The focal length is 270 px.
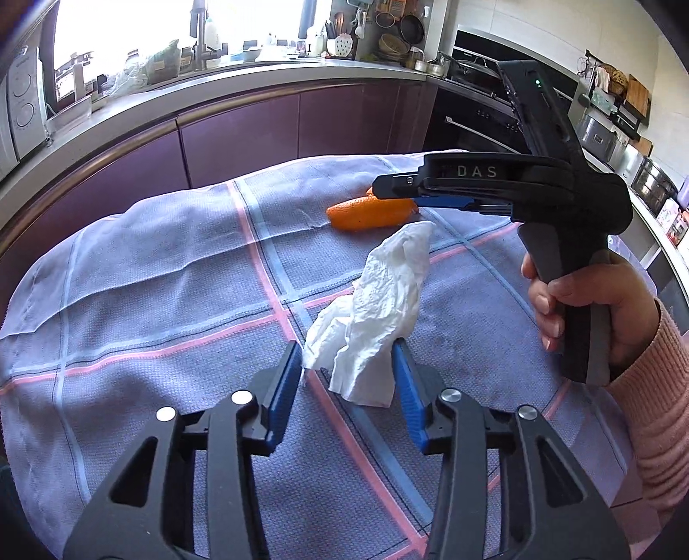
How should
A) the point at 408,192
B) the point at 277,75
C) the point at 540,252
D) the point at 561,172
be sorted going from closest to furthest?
the point at 561,172, the point at 540,252, the point at 408,192, the point at 277,75

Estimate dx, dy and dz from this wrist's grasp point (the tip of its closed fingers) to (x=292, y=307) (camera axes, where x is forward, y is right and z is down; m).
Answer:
(0.023, -0.032, -0.018)

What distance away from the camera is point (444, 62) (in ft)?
3.980

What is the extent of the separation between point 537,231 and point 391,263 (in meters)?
0.088

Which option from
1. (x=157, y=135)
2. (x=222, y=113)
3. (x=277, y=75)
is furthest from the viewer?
(x=277, y=75)

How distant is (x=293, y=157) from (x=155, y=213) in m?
0.573

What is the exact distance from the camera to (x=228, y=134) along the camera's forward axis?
0.453 meters

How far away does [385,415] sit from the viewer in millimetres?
119

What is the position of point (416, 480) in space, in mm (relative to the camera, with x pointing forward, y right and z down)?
(97, 33, 97)

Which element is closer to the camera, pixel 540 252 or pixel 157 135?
pixel 540 252

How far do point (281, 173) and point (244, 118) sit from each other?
1.217 feet

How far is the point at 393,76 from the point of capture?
871 millimetres

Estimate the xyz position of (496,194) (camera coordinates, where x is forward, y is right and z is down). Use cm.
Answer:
(11.1, 7.4, -4.1)

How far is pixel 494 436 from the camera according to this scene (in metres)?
0.060

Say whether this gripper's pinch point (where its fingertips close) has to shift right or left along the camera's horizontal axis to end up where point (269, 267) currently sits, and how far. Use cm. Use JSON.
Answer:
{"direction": "left", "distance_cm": 5.1}

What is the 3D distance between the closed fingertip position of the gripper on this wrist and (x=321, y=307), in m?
0.035

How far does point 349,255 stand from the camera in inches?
7.38

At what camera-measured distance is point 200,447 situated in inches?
2.41

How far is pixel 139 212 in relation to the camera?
0.559ft

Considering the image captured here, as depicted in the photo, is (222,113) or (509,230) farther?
(222,113)

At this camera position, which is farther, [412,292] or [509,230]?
[509,230]

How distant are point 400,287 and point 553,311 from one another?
10.5 cm

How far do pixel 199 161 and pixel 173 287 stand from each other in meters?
0.409

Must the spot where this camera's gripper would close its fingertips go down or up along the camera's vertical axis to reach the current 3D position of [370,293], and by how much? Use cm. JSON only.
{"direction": "up", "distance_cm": 2.8}

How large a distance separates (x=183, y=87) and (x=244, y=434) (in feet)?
1.752

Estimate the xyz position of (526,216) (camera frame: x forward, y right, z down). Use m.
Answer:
(0.115, 0.096, -0.033)

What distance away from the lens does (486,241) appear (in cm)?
22.6
